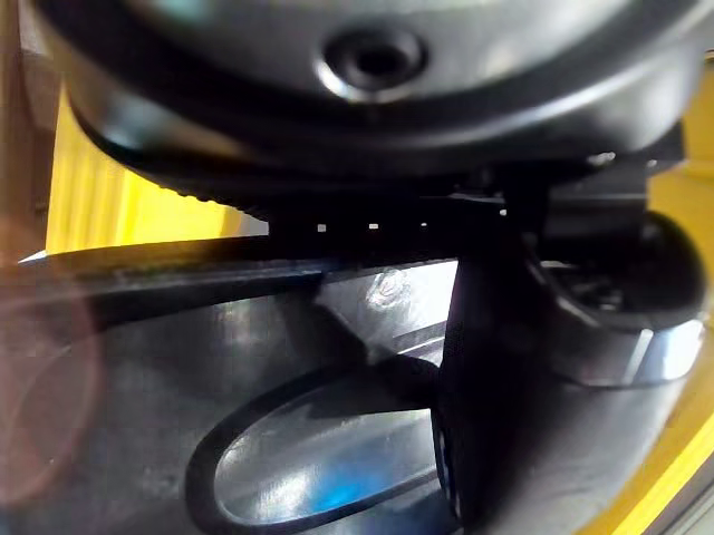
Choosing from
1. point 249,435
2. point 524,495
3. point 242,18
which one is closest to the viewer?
point 242,18

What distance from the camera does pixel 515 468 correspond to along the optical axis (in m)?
0.062

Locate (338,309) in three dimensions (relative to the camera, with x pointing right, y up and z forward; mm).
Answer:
(-8, -6, 82)

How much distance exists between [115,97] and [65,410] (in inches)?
2.46

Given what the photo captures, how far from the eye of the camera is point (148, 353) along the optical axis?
7.0 cm

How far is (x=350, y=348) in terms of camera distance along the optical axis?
87 millimetres

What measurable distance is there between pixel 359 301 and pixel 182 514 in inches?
2.82

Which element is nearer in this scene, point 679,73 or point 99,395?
point 679,73

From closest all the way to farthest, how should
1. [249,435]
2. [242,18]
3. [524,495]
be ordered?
1. [242,18]
2. [524,495]
3. [249,435]

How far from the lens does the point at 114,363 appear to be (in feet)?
0.223

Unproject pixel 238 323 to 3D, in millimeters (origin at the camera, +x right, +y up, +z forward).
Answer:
(-30, -8, 74)

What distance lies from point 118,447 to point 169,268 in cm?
4.3

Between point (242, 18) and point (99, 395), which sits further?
point (99, 395)

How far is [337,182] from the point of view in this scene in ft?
0.187

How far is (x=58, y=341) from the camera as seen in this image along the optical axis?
63mm

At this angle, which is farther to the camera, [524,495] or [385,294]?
[385,294]

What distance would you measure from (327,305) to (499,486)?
0.052 metres

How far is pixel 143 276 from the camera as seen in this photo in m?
0.064

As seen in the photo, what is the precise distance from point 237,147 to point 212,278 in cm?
3.0

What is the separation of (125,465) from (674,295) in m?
0.110

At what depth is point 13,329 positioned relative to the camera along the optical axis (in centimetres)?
5.9

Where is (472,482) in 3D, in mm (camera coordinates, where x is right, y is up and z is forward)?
(22, -43, 73)

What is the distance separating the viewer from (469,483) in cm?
7.4
